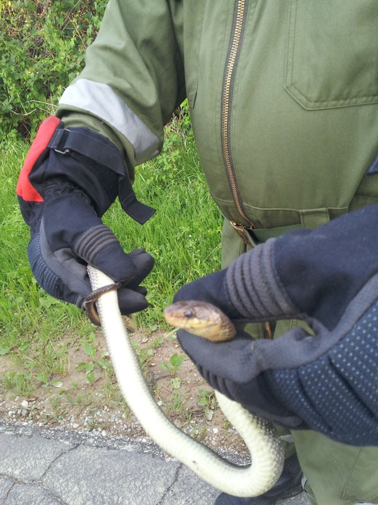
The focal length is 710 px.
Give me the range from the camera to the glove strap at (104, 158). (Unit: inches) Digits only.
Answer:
32.6
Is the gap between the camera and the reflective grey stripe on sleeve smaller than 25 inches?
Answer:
No
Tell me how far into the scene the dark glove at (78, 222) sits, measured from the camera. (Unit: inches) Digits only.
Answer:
31.4
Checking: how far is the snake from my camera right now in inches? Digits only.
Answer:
29.7
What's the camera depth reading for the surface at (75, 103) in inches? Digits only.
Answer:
32.9
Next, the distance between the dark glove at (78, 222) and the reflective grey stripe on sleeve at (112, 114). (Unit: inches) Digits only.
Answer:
5.5
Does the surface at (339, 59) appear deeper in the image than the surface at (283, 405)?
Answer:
Yes
